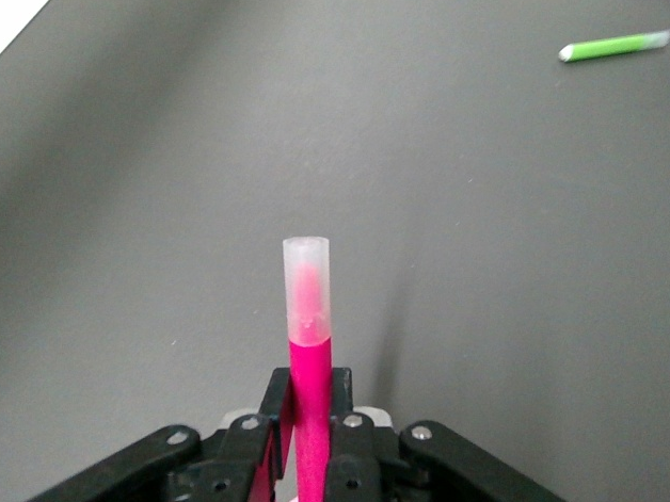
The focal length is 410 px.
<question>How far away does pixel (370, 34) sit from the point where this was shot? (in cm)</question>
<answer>47.7</answer>
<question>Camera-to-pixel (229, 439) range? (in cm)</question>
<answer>11.1</answer>
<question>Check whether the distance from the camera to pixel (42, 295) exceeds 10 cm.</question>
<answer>yes</answer>
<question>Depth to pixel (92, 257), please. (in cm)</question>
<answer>34.7</answer>
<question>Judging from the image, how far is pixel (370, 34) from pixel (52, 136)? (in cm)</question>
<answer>35.3</answer>
